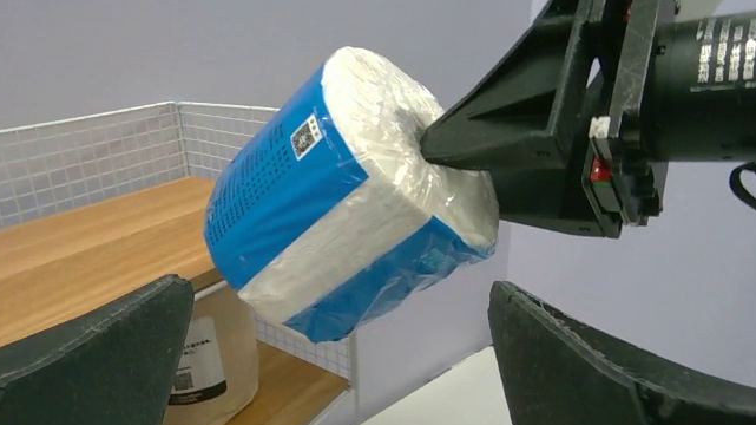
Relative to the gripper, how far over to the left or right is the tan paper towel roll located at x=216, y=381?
left by 0.101m
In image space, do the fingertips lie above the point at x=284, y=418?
yes
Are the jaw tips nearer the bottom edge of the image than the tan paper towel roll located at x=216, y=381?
no
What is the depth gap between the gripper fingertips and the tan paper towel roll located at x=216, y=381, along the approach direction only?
0.074m
